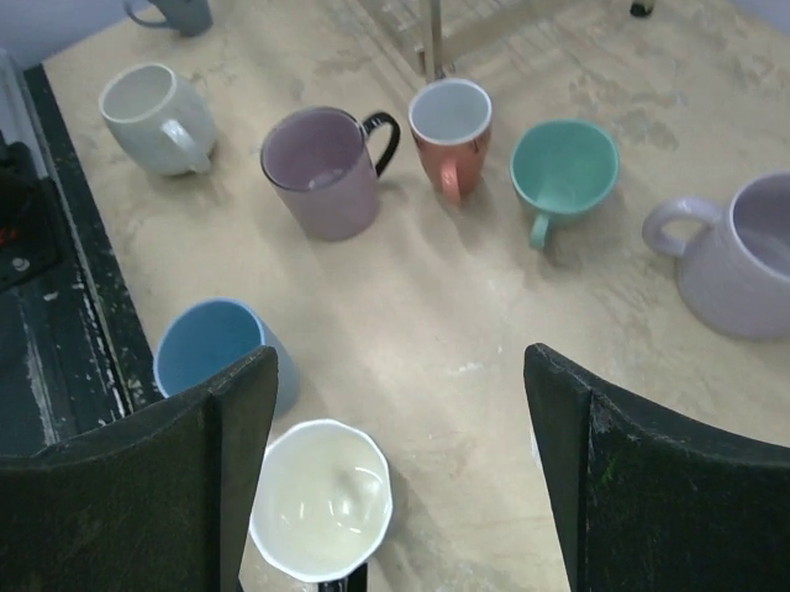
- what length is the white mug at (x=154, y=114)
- 13.1 cm.
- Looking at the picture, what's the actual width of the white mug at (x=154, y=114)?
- 9.3 cm.
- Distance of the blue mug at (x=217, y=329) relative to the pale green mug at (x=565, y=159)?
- 32.5 cm.
